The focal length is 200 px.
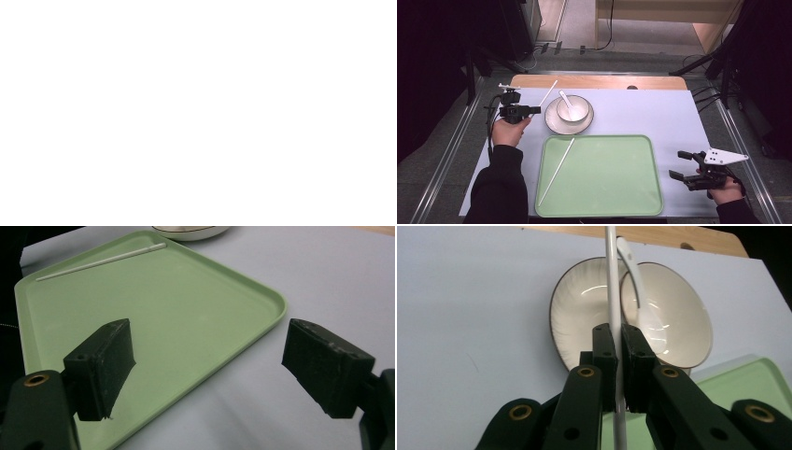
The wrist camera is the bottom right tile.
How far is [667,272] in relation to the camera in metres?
0.224

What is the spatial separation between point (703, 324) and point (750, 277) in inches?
14.13

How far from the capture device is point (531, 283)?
230 millimetres

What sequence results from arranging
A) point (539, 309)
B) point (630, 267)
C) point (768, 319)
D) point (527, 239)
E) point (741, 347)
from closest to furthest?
point (630, 267)
point (539, 309)
point (527, 239)
point (741, 347)
point (768, 319)

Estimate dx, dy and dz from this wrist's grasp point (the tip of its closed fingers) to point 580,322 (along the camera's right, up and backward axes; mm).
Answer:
(-26, 19, -117)

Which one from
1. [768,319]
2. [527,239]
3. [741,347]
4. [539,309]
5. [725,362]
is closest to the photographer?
[539,309]

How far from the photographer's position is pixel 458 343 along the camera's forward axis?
0.180 m

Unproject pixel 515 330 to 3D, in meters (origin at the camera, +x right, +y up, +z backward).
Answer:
(-0.080, 0.008, -0.204)

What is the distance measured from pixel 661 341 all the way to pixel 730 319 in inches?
8.87

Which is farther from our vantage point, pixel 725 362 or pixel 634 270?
pixel 725 362

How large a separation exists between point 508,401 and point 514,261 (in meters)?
0.153

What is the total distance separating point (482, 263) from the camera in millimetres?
215

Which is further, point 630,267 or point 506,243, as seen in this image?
point 506,243

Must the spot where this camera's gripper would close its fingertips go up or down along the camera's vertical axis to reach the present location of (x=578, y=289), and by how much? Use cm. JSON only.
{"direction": "up", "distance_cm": 5.8}

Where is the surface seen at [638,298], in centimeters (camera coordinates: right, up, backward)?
(4.3, 3.9, -20.1)

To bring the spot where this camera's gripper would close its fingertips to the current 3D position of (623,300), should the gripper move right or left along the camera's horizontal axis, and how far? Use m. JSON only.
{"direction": "right", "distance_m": 0.020}

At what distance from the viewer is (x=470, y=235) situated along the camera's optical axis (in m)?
0.221

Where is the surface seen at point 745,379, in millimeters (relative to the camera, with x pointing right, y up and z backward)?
(242, -66, -321)

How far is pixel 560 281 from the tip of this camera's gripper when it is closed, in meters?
0.121

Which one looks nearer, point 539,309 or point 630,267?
point 630,267

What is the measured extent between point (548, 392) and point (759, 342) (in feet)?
1.349

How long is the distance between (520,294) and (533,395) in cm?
10.8

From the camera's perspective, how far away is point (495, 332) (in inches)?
7.71

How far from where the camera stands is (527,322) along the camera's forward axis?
0.695 ft

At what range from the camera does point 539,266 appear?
24.3 cm

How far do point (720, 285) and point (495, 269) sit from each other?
403 millimetres

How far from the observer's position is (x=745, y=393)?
309 mm
